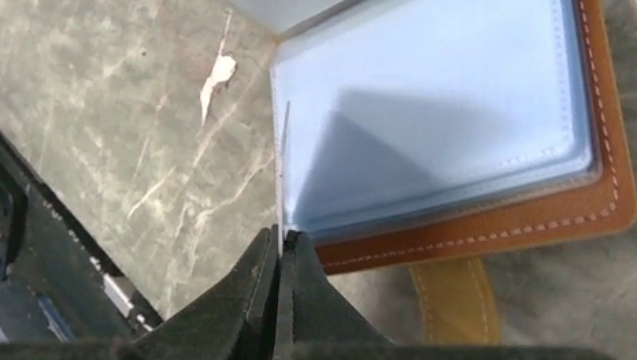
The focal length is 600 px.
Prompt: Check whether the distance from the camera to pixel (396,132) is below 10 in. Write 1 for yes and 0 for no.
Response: 1

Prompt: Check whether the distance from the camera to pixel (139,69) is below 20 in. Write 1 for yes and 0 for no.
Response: 1

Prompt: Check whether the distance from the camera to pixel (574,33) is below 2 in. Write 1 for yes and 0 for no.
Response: 0

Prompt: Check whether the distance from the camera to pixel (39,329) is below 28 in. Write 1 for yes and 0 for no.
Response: 1

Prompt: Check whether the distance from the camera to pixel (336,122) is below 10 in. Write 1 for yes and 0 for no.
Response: 1

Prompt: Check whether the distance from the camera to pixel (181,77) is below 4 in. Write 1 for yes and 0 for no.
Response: 0

